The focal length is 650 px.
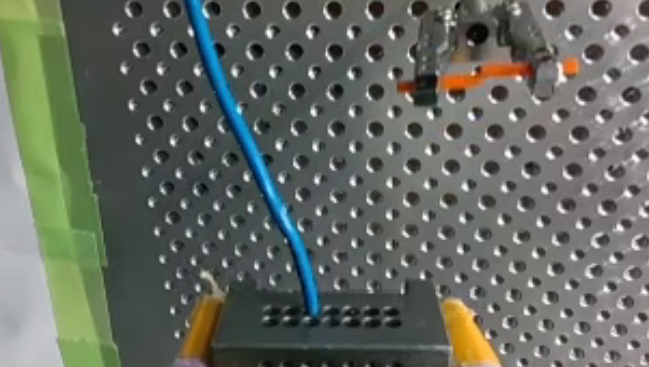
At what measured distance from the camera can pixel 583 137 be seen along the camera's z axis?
1.069ft

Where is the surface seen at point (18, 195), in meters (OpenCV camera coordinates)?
(-0.187, 0.007, 0.398)

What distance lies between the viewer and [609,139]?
1.055ft

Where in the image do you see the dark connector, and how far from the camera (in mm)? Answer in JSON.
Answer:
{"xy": [328, 352], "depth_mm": 108}

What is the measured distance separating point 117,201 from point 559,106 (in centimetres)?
25.1

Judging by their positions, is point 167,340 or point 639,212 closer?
point 639,212

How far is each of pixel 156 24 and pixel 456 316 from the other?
259 mm

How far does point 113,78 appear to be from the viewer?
0.350m

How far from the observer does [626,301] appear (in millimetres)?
365

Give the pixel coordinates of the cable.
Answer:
[236, 117]

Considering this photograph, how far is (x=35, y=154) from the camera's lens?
1.249 feet

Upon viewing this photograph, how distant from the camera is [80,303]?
428 mm

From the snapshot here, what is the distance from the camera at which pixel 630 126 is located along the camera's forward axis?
0.317 metres

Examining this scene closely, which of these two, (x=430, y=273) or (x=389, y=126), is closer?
(x=389, y=126)

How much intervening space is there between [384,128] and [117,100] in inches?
5.72

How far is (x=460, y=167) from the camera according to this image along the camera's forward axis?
34.1 centimetres

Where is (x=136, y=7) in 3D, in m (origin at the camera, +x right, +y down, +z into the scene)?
(-0.095, -0.088, 0.334)

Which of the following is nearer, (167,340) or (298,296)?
(298,296)

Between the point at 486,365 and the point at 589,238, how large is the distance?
26.1cm
